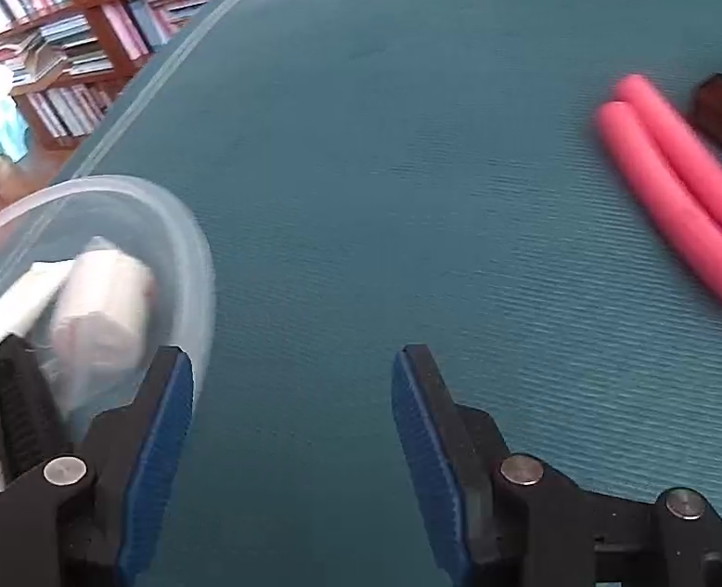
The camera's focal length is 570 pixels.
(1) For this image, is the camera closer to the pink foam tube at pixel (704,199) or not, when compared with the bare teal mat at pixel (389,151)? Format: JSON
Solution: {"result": true}
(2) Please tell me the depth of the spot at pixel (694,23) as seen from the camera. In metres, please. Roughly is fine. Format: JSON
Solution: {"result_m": 0.24}
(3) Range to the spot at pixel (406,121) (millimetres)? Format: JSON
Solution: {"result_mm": 261}
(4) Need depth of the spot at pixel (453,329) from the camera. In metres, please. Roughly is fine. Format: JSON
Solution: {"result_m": 0.19}
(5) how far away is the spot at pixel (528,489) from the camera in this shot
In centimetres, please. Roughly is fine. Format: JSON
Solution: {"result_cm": 8}
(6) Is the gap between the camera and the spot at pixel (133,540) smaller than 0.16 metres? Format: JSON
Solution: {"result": true}
